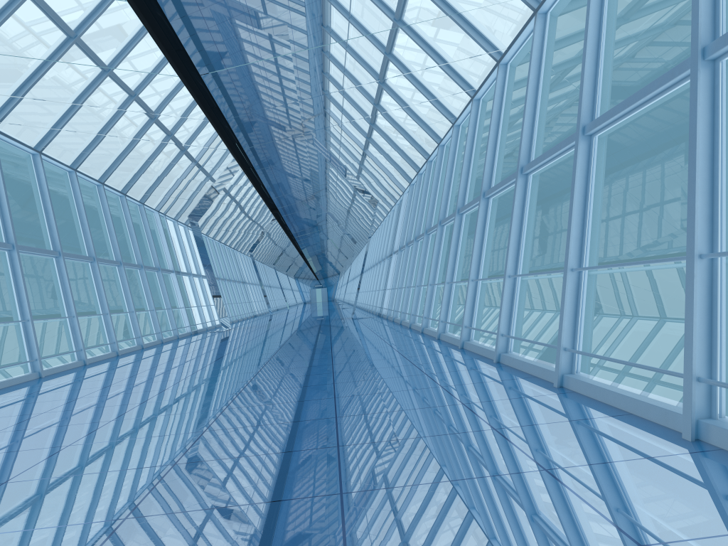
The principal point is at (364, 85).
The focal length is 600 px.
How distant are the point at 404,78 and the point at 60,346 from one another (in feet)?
84.4

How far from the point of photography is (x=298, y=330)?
18074 mm

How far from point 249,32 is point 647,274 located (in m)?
31.1

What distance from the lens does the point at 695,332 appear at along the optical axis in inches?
134

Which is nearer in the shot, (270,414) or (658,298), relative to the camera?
(270,414)

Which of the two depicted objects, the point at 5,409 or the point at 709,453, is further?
the point at 5,409

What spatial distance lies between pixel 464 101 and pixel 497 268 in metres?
12.0

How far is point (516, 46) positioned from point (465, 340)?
15.0ft

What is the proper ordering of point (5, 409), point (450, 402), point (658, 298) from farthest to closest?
point (658, 298) → point (5, 409) → point (450, 402)

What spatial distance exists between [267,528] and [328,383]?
4.25 m

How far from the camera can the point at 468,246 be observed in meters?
22.1

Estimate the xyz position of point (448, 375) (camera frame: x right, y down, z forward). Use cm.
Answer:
(89, 306, 634)

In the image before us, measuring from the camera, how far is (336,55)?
313 inches

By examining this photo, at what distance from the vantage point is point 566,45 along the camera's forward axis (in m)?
38.2

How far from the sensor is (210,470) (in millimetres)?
3492

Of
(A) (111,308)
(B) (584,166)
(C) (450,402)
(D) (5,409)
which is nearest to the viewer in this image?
(C) (450,402)

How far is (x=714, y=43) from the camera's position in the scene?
12.9 feet

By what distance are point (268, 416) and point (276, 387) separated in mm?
1776

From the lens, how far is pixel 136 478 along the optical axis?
347cm

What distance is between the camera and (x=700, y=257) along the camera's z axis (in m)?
3.58

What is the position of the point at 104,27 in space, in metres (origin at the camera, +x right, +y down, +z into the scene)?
(-2.61, -0.59, 6.06)

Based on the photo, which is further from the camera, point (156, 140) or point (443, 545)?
point (156, 140)

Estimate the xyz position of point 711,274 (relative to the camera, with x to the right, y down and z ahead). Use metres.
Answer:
(2.05, 1.11, 3.56)
